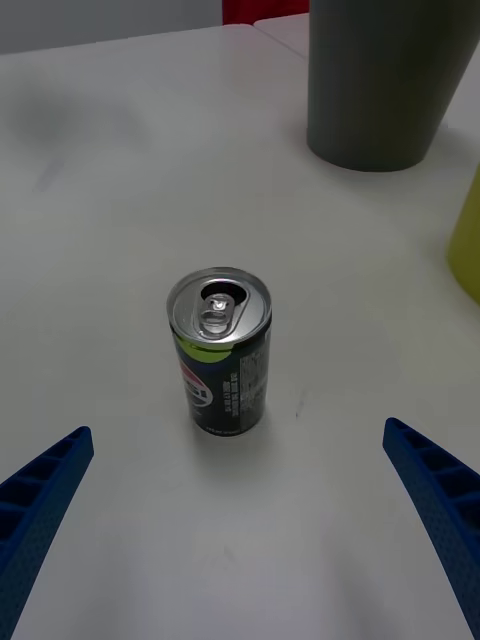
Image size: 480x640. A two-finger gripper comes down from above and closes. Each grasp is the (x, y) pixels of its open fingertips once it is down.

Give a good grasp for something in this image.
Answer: [[152, 342], [286, 337]]

